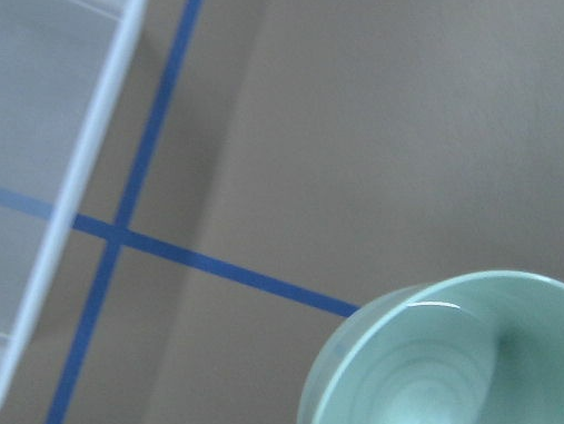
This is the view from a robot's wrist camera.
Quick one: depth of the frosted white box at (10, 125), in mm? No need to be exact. 314
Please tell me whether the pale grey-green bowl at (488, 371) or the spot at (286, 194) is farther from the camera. spot at (286, 194)
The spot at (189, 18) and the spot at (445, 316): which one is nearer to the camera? spot at (445, 316)
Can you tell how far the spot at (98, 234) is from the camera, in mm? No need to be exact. 326
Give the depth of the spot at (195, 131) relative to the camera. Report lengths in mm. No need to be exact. 346
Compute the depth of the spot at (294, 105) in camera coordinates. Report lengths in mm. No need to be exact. 367
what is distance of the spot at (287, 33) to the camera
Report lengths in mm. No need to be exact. 369
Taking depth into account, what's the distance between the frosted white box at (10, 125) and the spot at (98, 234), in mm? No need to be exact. 86
